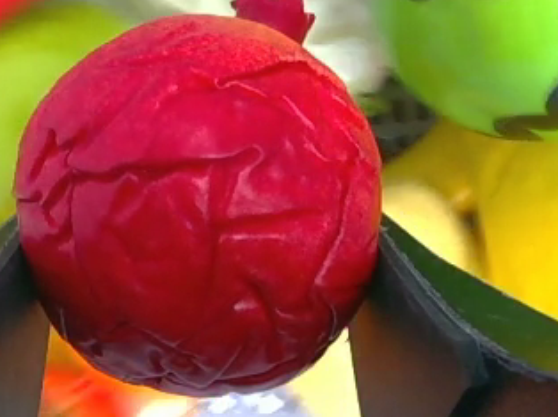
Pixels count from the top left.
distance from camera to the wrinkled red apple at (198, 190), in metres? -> 0.100 m.
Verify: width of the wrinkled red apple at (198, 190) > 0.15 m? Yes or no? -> No.
